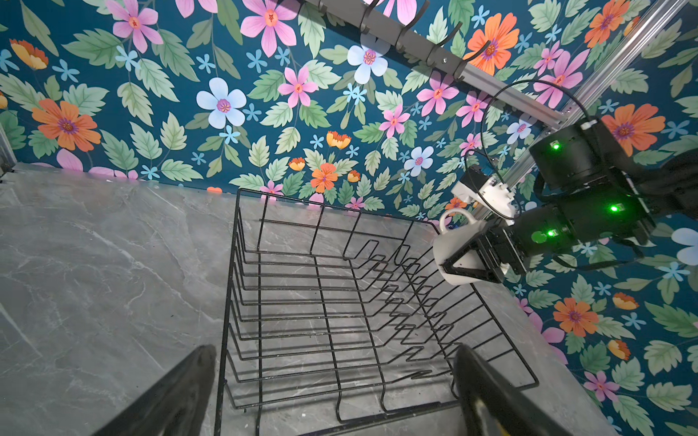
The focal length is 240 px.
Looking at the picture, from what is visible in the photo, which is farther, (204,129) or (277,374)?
(204,129)

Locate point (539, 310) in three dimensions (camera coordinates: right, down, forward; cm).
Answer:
(59.2, 24.2, 70.2)

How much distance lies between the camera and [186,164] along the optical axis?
1.728 ft

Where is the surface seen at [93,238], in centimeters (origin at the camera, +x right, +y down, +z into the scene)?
(-38.4, 2.6, 38.6)

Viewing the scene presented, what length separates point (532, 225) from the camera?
31.3cm

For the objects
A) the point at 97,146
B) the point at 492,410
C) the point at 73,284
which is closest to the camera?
the point at 492,410

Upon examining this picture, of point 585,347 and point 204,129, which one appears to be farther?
point 585,347

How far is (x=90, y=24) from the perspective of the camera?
36.1 cm

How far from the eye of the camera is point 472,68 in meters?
0.506

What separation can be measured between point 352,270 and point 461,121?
0.459m

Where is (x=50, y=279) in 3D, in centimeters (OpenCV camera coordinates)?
(-38.4, 7.4, 32.8)

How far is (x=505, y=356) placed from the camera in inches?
21.02

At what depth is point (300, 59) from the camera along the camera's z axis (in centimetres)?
45.8

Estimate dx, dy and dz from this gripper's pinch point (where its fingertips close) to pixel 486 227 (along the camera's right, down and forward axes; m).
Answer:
(0.210, -0.042, 0.241)

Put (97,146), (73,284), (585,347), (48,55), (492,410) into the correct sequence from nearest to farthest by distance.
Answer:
(492,410)
(73,284)
(48,55)
(97,146)
(585,347)

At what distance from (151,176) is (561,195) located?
2.343 ft

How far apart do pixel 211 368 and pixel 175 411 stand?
0.020 meters

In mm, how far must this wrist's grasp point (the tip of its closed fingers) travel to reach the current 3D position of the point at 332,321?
362

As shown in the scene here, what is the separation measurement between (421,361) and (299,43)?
58.7 centimetres

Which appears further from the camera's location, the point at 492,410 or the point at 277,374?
the point at 277,374

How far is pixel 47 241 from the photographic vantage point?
1.181 feet

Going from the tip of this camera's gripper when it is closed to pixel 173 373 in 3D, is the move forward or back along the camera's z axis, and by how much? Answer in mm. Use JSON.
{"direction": "back", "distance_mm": 17}

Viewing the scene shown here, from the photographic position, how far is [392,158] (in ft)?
2.140

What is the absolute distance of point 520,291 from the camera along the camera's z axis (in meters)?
0.748

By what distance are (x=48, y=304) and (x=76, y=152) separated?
0.978 ft

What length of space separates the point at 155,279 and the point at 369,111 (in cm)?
50.8

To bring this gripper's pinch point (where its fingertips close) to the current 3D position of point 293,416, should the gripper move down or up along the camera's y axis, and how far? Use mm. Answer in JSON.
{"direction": "down", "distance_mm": 192}
